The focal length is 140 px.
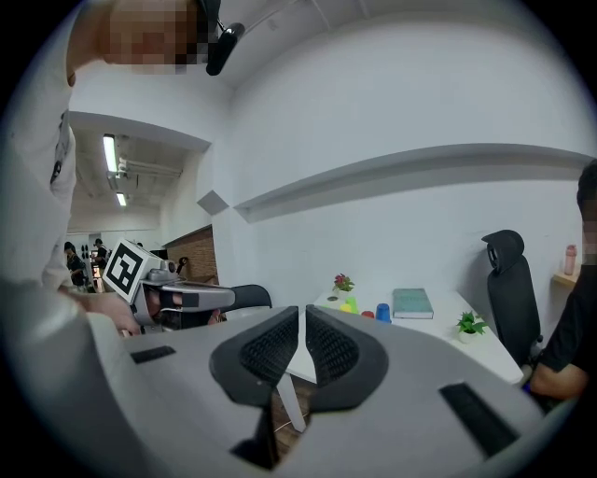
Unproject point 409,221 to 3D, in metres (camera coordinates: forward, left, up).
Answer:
(0.644, -0.573, 0.083)

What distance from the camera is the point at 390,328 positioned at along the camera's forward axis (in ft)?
0.208

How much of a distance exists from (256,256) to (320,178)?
87.7 cm

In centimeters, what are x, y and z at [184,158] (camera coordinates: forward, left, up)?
(227.7, 252.1, 169.7)

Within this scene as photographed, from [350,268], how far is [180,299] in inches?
32.81

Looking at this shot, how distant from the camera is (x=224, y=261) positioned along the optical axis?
1251mm

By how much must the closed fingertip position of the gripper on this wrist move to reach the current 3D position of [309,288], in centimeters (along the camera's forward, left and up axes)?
(88.1, -5.9, -31.2)

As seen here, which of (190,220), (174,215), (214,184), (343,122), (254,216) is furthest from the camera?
(174,215)

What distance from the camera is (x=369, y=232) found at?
0.761m

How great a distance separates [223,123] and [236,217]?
1022 mm

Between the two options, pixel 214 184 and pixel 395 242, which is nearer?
pixel 395 242

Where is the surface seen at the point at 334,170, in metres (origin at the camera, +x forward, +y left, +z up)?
(0.702, -0.172, 0.357)

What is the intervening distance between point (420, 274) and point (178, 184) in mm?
4042

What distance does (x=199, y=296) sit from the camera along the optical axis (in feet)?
0.475

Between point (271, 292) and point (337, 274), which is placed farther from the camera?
point (271, 292)

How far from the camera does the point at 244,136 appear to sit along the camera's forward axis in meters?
1.055

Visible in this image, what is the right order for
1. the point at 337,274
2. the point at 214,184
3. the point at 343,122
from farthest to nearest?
the point at 214,184 → the point at 337,274 → the point at 343,122

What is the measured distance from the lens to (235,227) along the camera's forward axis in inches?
46.56

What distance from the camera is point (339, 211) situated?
2.777 ft

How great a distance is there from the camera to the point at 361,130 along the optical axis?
59.0cm

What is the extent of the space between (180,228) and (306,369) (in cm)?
321.3

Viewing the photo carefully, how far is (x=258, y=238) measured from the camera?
123.1 centimetres

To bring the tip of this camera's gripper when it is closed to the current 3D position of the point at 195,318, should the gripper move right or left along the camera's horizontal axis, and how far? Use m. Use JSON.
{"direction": "left", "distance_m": 0.147}

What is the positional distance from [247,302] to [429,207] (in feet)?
4.587

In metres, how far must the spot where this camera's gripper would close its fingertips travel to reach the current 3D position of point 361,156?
0.732

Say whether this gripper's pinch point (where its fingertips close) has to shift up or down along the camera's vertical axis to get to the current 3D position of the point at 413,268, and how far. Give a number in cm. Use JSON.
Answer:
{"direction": "down", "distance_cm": 11.5}

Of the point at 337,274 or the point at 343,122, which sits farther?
the point at 337,274
